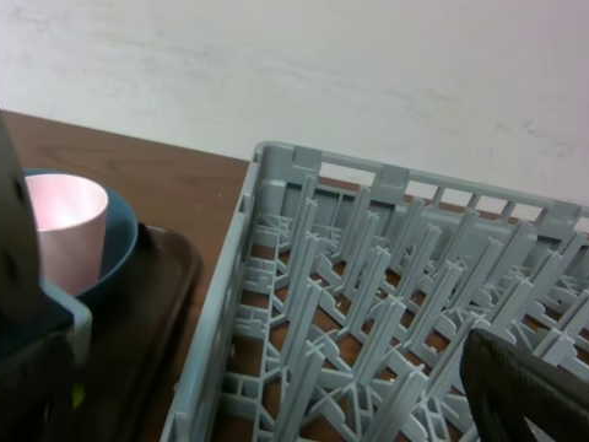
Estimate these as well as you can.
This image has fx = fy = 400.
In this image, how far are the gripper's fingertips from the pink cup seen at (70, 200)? About 0.256 metres.
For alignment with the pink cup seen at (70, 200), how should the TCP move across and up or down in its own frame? Left: 0.145 metres; down: 0.041 metres.
